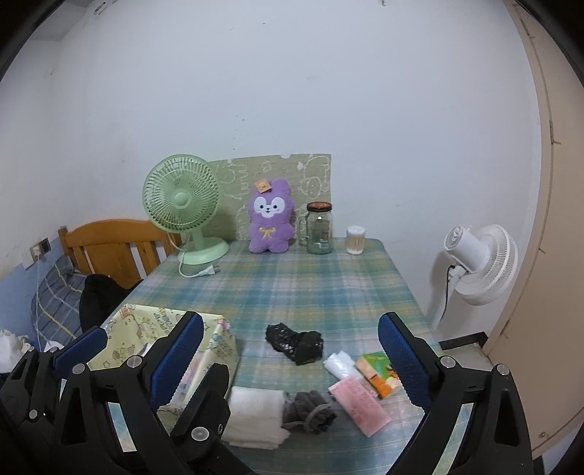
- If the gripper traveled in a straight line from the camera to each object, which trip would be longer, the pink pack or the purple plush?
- The purple plush
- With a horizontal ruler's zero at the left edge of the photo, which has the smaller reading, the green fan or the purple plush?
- The green fan
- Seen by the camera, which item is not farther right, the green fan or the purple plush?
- The green fan
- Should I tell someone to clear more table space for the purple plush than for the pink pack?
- Yes
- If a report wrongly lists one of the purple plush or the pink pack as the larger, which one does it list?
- The pink pack
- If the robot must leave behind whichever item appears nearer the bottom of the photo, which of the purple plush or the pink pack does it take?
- The purple plush
